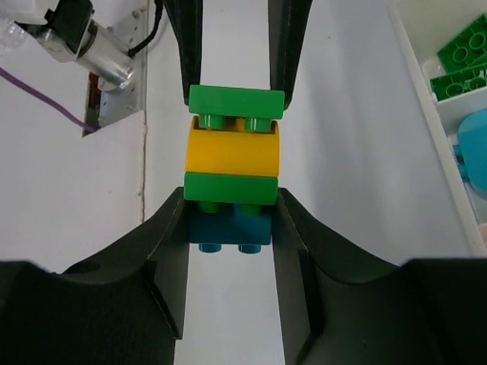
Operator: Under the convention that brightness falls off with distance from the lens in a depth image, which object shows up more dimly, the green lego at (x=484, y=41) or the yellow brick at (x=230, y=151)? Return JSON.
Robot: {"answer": "the green lego"}
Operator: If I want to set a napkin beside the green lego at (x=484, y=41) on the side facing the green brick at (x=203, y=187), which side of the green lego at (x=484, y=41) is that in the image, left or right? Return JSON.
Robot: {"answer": "left"}
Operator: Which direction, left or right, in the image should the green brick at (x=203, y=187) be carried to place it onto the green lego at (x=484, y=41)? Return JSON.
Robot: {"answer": "right"}
